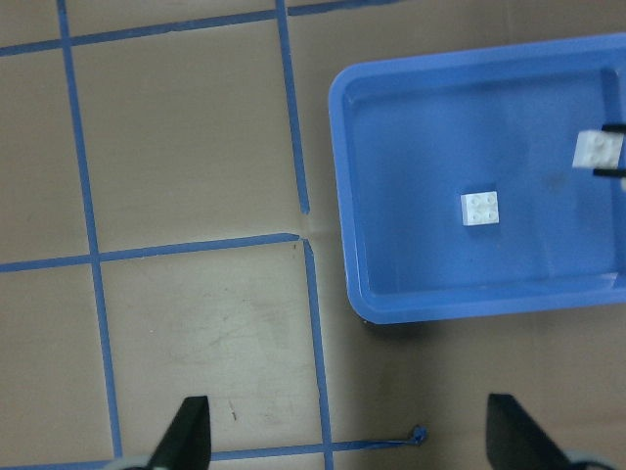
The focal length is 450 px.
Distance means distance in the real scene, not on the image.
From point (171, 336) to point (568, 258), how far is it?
445mm

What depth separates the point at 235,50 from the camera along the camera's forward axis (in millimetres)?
493

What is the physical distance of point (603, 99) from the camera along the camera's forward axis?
48.1 cm

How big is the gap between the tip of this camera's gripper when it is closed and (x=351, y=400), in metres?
0.37

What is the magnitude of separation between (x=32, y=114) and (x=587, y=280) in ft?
2.08

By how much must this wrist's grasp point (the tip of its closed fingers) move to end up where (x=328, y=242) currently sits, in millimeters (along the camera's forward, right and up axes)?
(339, 1, 52)

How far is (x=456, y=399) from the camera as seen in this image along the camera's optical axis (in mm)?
502

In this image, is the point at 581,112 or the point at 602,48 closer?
the point at 602,48

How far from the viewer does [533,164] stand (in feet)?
1.60

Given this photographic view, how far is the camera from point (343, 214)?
1.528ft

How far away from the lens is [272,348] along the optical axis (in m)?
0.51

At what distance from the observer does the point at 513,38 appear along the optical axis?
48.2cm

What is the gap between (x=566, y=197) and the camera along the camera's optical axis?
0.49 m

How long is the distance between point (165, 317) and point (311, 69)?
31.8cm

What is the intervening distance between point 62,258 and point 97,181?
9.7 cm

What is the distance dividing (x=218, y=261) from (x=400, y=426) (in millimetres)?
273

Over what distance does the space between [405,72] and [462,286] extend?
23.3 centimetres

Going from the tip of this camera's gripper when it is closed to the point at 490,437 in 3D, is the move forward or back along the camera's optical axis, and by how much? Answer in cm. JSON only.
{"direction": "back", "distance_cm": 1.8}

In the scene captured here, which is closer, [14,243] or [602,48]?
[602,48]

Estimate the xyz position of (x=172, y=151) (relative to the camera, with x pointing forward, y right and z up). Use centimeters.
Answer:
(50.1, -15.8, 9.4)

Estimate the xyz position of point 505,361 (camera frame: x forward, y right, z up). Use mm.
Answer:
(498, 208, -137)

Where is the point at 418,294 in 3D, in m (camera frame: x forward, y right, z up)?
(0.496, 0.112, -0.063)

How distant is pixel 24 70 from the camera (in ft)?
1.65

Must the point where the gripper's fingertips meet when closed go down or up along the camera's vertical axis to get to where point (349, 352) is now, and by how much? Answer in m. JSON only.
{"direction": "down", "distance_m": 0.071}
